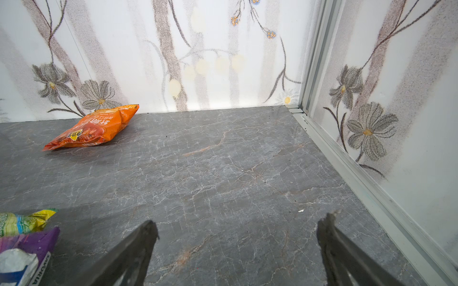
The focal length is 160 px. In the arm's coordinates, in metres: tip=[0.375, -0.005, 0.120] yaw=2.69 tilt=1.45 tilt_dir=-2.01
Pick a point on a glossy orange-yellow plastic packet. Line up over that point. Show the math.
Glossy orange-yellow plastic packet: pixel (99, 126)
Where the gripper would land: below the image
Offset right in the image ≈ -0.275 m
Offset up in the image ≈ 0.235 m
Image right, in the arm's axes = (cos(yaw), sin(yaw)) = (cos(2.69), sin(2.69)) = (-0.900, 0.436)
Image up, in the arm's axes = (-sin(yaw), cos(yaw)) = (-0.436, -0.900)
Move = offset right * image right + offset up * image up = -0.275 * (-0.900, 0.436) + 0.235 * (-0.436, -0.900) = (0.145, -0.331) m
Goal = tip + move = (0.375, -0.005) + (0.145, -0.331) = (0.520, -0.336) m
Distance to move = sqrt(0.145^2 + (-0.331)^2) = 0.361 m
Lined up to begin with (within 0.02 m)? 0.361 >= 0.02, so no
